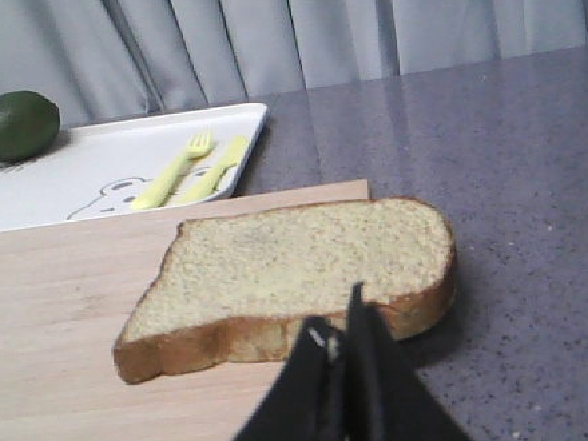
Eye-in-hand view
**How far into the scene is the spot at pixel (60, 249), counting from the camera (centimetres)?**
roughly 41.6 cm

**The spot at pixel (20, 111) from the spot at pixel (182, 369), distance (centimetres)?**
roughly 46.7 cm

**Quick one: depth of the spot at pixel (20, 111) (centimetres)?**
roughly 65.0 cm

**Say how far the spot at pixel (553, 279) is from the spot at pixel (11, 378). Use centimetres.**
roughly 24.7 cm

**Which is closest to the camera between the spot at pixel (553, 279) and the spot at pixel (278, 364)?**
the spot at pixel (278, 364)

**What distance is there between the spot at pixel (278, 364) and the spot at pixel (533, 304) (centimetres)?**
roughly 11.9 cm

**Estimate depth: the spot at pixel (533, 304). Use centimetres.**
roughly 29.5 cm

